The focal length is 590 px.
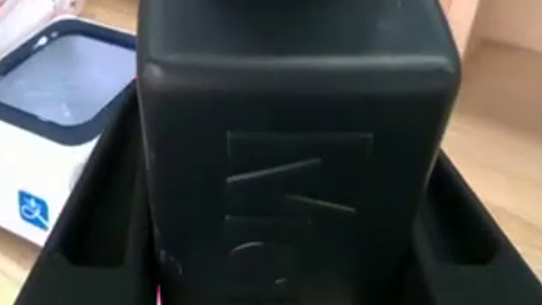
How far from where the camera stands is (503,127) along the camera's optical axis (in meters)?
0.413

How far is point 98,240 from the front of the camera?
0.086 meters

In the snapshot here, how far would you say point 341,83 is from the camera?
61 mm

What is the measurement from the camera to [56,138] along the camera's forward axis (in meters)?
0.263

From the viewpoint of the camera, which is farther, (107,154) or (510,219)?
(510,219)

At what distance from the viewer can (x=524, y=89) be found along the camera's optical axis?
45.7 centimetres

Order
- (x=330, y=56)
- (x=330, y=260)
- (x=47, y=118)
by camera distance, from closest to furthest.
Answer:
(x=330, y=56) → (x=330, y=260) → (x=47, y=118)

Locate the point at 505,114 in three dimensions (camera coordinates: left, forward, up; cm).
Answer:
(-16.1, 42.8, 2.7)

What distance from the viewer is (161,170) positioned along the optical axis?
0.224 ft

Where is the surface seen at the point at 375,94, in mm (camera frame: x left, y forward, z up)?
(-11, 62, 6)

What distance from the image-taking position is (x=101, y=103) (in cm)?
28.6

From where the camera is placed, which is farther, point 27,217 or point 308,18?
point 27,217

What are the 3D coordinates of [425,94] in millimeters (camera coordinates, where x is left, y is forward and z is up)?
(-16, 63, 6)

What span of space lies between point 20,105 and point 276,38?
255 millimetres

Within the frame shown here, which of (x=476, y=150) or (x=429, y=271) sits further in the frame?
(x=476, y=150)

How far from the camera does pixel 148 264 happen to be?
8.6cm

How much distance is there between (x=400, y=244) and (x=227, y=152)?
1.14 inches

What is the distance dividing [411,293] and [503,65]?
44.0 centimetres

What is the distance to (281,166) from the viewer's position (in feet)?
0.225

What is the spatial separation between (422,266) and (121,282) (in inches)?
1.58

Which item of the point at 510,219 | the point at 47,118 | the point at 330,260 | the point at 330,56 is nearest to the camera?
the point at 330,56

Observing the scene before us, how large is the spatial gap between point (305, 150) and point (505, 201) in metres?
0.315
